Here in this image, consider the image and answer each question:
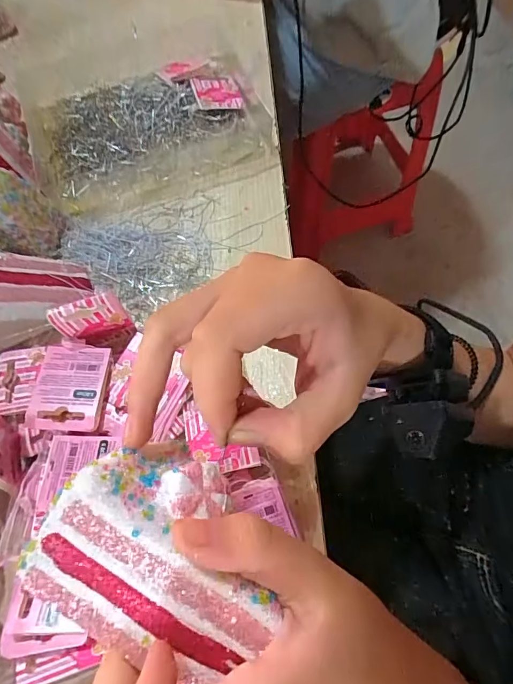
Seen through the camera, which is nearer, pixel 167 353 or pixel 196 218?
pixel 167 353

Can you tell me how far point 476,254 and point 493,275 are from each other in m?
0.074

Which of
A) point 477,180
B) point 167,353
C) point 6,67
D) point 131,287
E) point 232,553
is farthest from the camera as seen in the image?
point 477,180

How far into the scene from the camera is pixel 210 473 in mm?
158

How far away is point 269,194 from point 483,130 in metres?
1.153

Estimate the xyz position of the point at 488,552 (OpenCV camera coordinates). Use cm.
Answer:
(17.8, 16.2, 32.8)

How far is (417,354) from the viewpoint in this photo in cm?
24.5

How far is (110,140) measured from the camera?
1.328 ft

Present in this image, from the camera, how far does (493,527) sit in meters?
0.332

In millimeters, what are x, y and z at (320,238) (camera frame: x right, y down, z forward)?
(164, -265, 1090)

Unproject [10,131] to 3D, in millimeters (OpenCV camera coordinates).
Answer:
(-209, -179, 363)

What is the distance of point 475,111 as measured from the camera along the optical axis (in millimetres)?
1235

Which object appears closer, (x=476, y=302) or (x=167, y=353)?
(x=167, y=353)

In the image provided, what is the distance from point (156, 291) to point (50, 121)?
0.750ft

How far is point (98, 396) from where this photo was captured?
0.921ft

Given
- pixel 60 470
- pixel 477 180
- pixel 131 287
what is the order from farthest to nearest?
pixel 477 180 → pixel 131 287 → pixel 60 470

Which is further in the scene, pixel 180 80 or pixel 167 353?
pixel 180 80

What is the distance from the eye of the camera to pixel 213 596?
141mm

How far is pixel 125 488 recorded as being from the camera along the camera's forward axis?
14.8 centimetres

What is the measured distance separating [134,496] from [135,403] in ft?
0.115

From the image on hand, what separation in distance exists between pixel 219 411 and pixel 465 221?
1.192 meters

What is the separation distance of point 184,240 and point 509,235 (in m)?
1.107

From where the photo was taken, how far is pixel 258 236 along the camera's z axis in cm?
36.4
